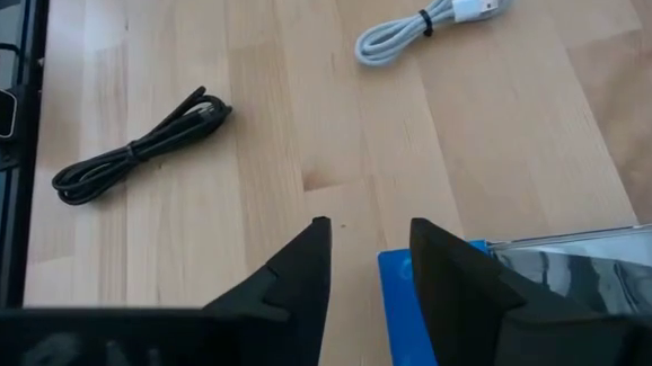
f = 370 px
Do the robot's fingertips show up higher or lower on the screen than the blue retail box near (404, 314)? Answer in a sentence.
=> In the 2D image, the robot's fingertips appear higher than the blue retail box near (404, 314).
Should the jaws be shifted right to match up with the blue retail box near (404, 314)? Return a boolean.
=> True
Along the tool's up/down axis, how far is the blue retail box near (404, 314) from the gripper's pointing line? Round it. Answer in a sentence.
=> In the wrist view, the vertical jog that puts the tool tip in line with the blue retail box near (404, 314) is 4 cm down.
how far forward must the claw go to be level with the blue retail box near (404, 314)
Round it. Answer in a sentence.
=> To be level with the blue retail box near (404, 314), the gripper must still advance 2 cm.
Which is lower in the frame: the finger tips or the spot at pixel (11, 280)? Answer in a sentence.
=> In the frame, the spot at pixel (11, 280) appears lower than the finger tips.
